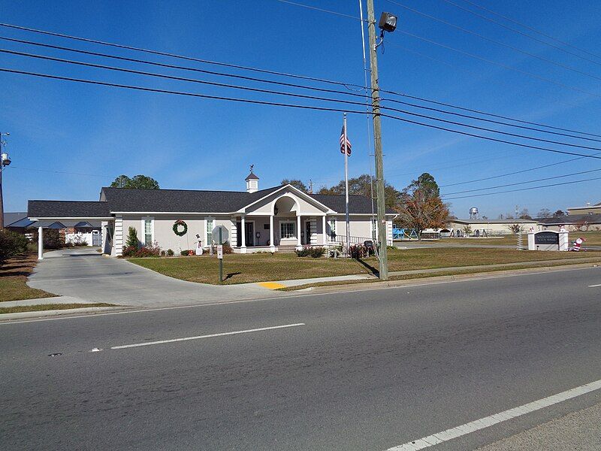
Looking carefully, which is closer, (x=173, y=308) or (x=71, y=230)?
(x=173, y=308)

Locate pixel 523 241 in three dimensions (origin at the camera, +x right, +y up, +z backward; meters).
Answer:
(25.39, -1.84, -50.75)

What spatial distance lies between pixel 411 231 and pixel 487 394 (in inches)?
2642

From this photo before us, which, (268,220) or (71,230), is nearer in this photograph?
(268,220)

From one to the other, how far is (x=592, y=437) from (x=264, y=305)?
814 centimetres

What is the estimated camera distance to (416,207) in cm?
6344

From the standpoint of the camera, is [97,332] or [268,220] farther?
[268,220]

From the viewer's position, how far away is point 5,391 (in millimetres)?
5211

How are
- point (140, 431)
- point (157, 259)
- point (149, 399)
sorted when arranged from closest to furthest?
point (140, 431) < point (149, 399) < point (157, 259)

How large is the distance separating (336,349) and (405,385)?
1.72 meters

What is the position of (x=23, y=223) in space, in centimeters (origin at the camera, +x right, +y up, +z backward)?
(-3533, 24, -5681)

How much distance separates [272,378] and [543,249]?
34243 millimetres

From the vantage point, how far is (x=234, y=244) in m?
35.6

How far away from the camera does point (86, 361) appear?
253 inches

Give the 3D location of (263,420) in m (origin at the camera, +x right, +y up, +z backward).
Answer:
(-0.36, -1.91, -4.36)

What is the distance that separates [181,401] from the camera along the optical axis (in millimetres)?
4855

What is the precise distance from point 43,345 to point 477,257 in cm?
2443

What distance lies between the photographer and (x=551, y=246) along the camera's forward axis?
3347 cm

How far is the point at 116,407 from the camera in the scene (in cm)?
470

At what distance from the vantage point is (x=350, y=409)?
4598 mm

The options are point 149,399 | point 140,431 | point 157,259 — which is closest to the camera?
point 140,431

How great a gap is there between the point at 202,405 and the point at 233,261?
21201 millimetres

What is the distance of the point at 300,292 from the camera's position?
45.9ft
